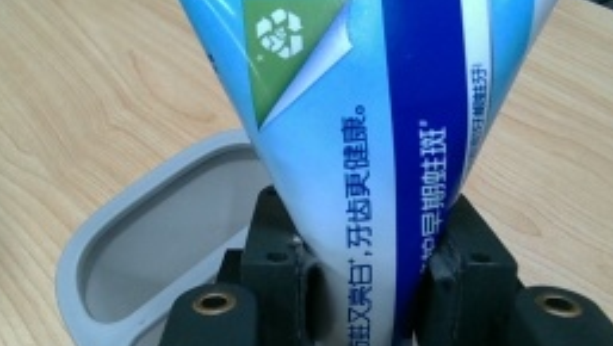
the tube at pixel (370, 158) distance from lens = 3.0 inches
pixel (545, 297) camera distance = 3.0 inches
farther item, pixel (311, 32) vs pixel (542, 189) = pixel (542, 189)
